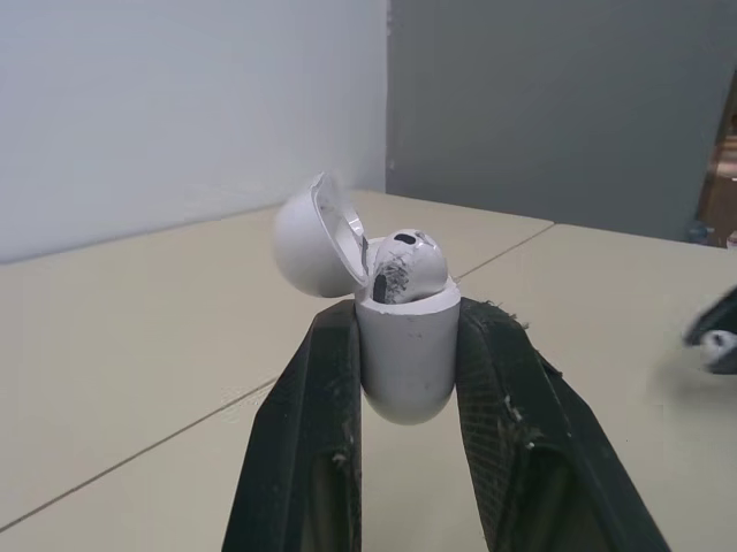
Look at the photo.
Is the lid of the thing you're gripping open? Yes, it's open.
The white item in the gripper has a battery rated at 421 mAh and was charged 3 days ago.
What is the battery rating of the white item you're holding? Its battery is rated at 421 mAh.
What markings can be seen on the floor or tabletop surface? Thin dark straight lines run across the pale surface, like seams.
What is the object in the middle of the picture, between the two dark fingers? It is a small white earbud case with an earbud in it.
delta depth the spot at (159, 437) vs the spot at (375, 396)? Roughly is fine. Around 6 inches.
